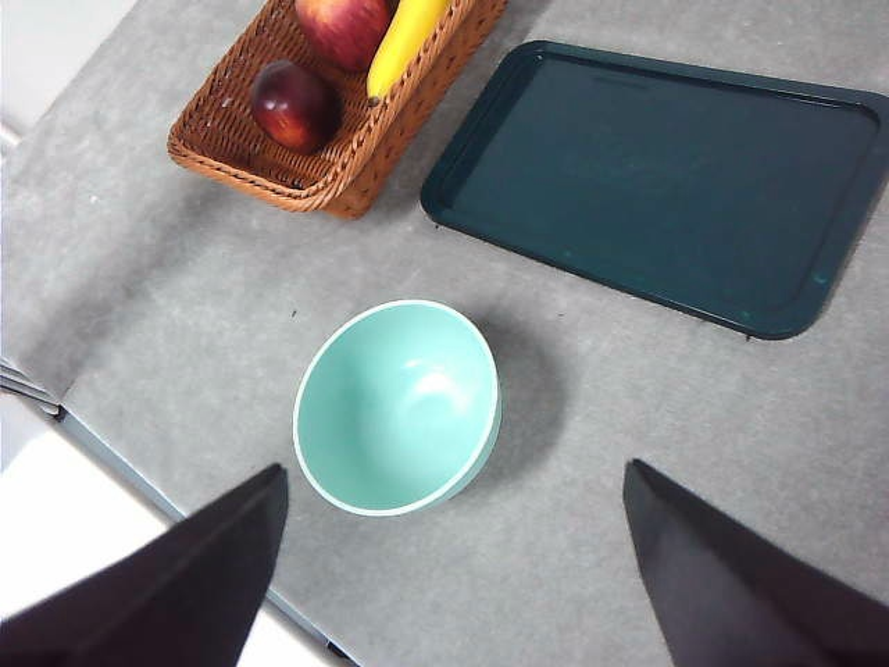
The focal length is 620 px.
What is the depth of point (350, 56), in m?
0.50
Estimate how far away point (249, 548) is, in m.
0.10
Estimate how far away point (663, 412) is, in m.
0.34
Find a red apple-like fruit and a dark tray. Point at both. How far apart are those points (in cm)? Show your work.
Red apple-like fruit: pixel (343, 31), depth ≈ 48.6 cm
Dark tray: pixel (711, 193), depth ≈ 37.4 cm
Gap in the image plane ≈ 28.2 cm
Depth gap = 48.6 − 37.4 = 11.2 cm
Straight-line distance = √(gap in the image plane² + depth gap²) = √(28.2² + 11.2²) = 30.3 cm
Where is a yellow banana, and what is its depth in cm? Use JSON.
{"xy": [409, 27], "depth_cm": 46.4}
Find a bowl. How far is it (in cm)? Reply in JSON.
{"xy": [396, 410], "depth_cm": 38.6}
